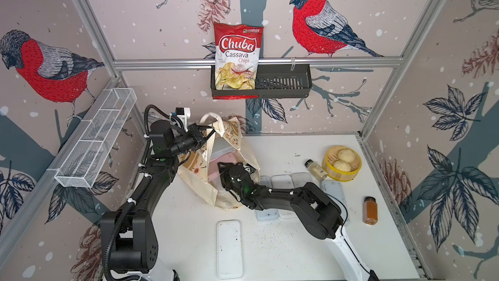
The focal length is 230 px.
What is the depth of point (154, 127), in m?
0.649
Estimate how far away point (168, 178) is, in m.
0.622
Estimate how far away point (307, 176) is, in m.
1.044
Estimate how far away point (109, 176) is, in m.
0.957
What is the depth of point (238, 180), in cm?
76.5
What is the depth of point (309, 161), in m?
1.070
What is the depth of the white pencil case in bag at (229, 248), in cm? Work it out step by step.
Edge pixels: (217, 249), (241, 248)
Physical span ≈ 8.9 cm
Apparent span = √((241 − 217)² + (249 − 248)²) = 24 px
Distance = focal length × physical span ÷ apparent span = 230 × 8.9 ÷ 24 = 85.3 cm
